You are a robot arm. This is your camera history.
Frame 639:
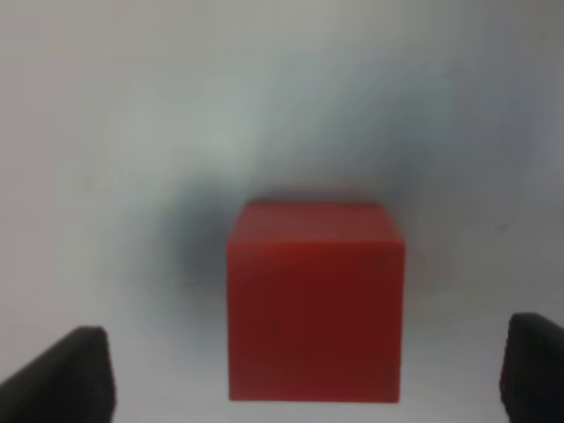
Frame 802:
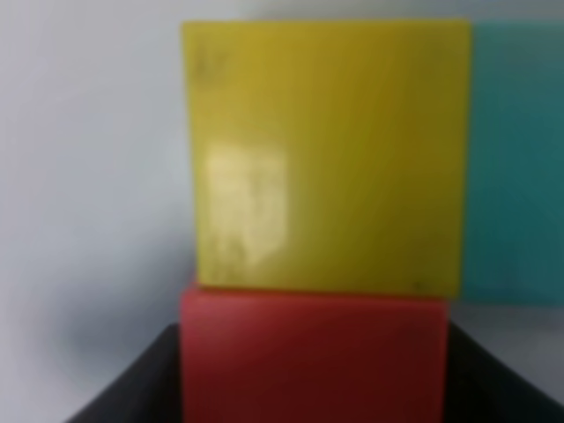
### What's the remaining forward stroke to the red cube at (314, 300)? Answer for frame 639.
Approximately 6mm.

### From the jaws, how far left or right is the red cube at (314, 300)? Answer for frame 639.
Approximately 5mm right.

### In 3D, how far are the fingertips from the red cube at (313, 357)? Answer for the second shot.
Around 27mm, I'd say.

